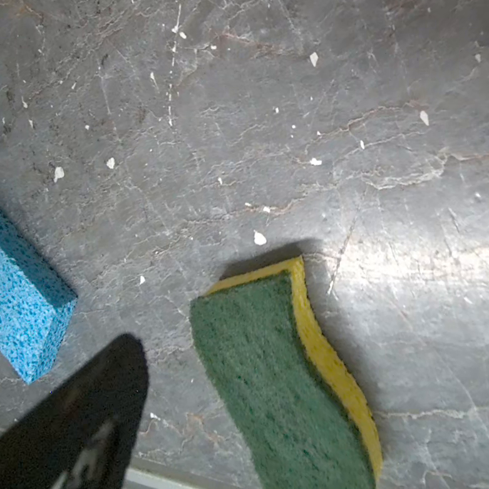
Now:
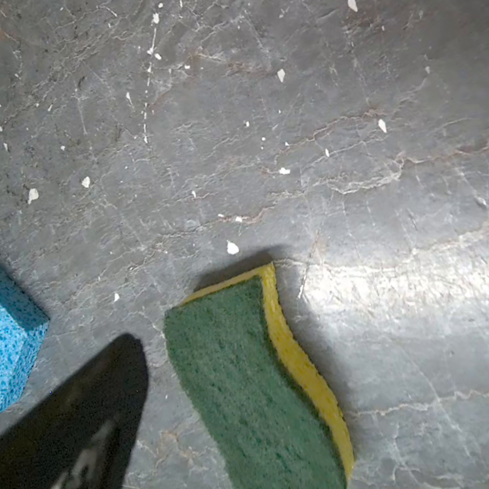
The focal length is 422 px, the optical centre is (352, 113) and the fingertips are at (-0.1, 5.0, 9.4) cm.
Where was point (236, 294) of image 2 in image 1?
[264, 289]
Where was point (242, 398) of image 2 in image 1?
[269, 393]
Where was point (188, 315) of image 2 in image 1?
[214, 306]
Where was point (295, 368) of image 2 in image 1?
[324, 366]
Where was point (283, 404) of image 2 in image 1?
[312, 403]
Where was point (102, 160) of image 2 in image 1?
[127, 142]
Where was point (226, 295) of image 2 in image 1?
[253, 289]
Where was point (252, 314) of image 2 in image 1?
[280, 311]
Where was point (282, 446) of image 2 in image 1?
[310, 444]
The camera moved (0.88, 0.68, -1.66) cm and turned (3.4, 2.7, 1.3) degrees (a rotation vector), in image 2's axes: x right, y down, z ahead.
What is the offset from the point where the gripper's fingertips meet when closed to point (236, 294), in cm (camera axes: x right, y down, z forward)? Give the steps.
Same point in image 1: (264, 289)
Lens distortion: small
Corrected for the turn = (264, 289) rotated by (-3.4, -2.7, -1.3) degrees = (245, 324)
Shift in y = 324 - 294 = 30 px
Pixels from centre = 324 - 113 = 211 px
Depth = (focal length * move down - pixels from centre * move ahead) / shift = (422 * 0.68 - 211 * (-1.66)) / 30 = (286.96 - (-350.26)) / 30 = 637.22 / 30 = 21.2 cm
Right of the camera ~ -5.8 cm
Down from the camera ~ 8.5 cm
Offset = (right, down, depth) - fingertips = (-5.8, 8.5, 21.2) - (-0.1, 5.0, 9.4) = (-5.7, 3.5, 11.8) cm
Is that point where the fingertips would close? no
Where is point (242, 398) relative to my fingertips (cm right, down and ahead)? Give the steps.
Same point in image 1: (269, 393)
Lens distortion: small
Corrected for the turn = (269, 393) rotated by (-3.4, -2.7, -1.3) degrees = (251, 436)
Shift in y = 436 - 398 = 38 px
Pixels from centre = 436 - 113 = 323 px
Depth = (focal length * move down - pixels from centre * move ahead) / shift = (422 * 0.68 - 323 * (-1.66)) / 38 = (286.96 - (-536.18)) / 38 = 823.14 / 38 = 21.7 cm
Right of the camera ~ -5.6 cm
Down from the camera ~ 13.7 cm
Offset = (right, down, depth) - fingertips = (-5.6, 13.7, 21.7) - (-0.1, 5.0, 9.4) = (-5.5, 8.7, 12.3) cm
Is that point where the fingertips would close? no
